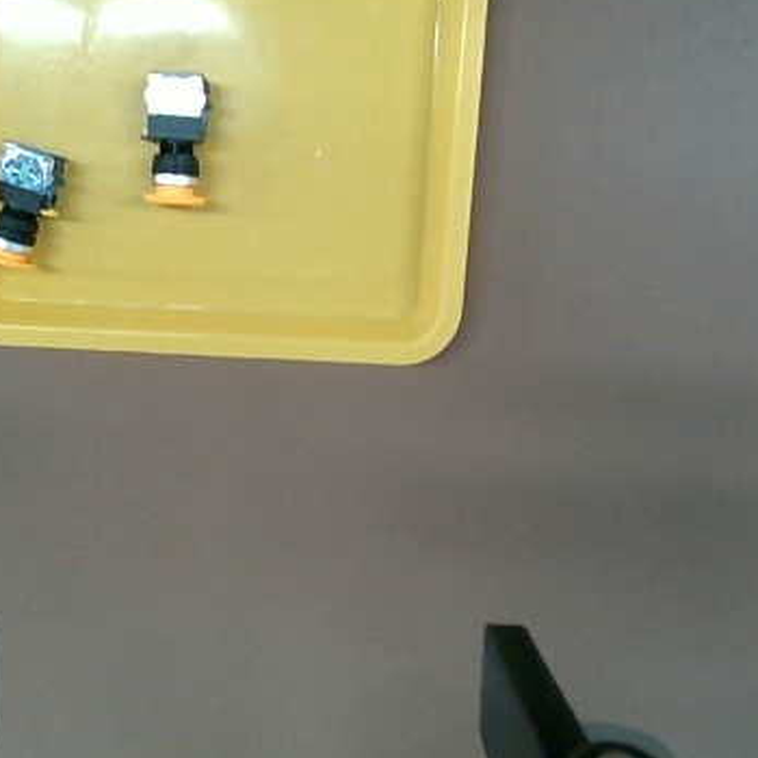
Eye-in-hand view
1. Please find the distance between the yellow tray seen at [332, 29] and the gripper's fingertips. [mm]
441
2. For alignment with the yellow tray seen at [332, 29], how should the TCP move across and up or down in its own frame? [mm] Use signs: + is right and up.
[33, 209]
